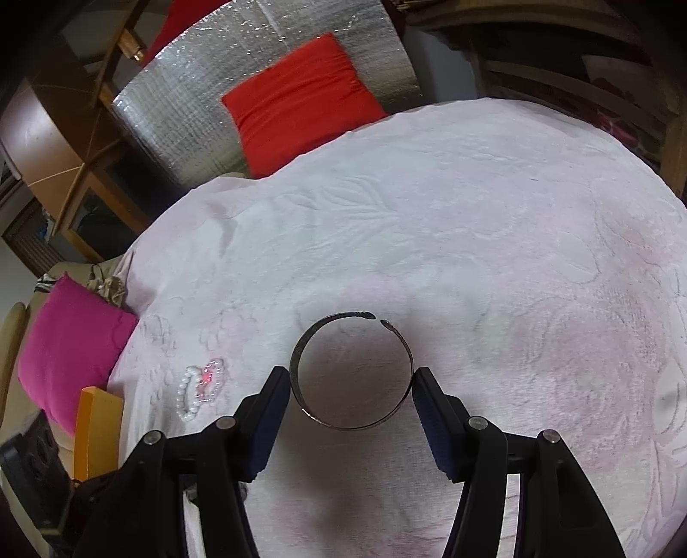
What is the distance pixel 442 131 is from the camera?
32.0cm

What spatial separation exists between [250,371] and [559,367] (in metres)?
0.24

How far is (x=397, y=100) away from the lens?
0.68 metres

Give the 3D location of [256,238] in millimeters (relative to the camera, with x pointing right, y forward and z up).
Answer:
(-130, 355, 92)

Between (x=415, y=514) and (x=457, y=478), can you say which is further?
(x=415, y=514)

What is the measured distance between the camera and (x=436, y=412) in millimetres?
85

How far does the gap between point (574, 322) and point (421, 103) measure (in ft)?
3.00

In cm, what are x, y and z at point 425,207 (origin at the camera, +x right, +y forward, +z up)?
(7.5, 23.6, 9.2)

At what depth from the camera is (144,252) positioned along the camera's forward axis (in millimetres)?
525

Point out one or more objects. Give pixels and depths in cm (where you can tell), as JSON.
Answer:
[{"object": "dark open-ended metal cuff bangle", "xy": [300, 342]}, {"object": "magenta cushion", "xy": [68, 347]}, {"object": "pale pink embossed cloth", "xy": [493, 215], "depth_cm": 19.8}, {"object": "red cushion", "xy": [300, 99], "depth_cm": 55.0}]

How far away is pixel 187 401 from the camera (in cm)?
24.8

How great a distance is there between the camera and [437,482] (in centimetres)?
11.7

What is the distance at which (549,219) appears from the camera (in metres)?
0.17

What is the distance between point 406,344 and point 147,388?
1.224 feet

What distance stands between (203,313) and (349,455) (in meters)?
0.27

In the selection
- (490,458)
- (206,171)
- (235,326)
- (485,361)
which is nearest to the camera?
(490,458)

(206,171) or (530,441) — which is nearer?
(530,441)

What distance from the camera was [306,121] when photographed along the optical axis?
0.56m
